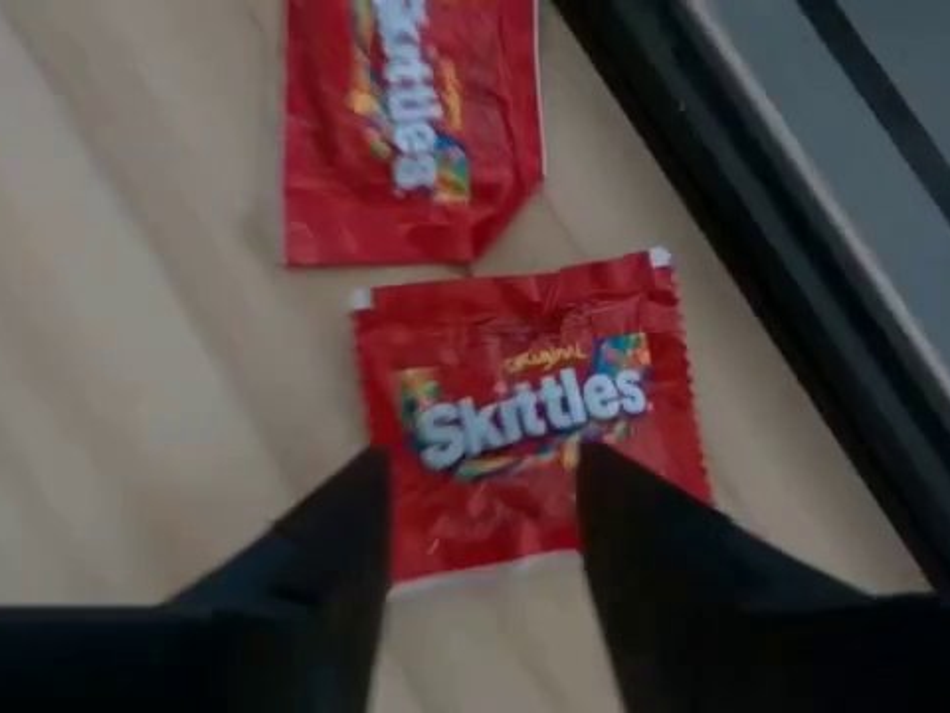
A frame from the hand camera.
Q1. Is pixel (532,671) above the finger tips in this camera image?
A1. Nope.

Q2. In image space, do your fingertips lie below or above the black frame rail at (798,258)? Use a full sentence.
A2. The fingertips appear below the black frame rail at (798,258) in the image.

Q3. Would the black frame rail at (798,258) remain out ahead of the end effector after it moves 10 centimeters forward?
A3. Nope.

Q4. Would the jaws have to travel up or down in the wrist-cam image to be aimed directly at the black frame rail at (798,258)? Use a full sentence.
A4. The gripper, to aim squarely at the black frame rail at (798,258), must move in the image up.

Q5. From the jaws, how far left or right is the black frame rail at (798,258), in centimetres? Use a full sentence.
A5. The side offset from the fingertips to the black frame rail at (798,258) works out to 8.8 centimeters right.

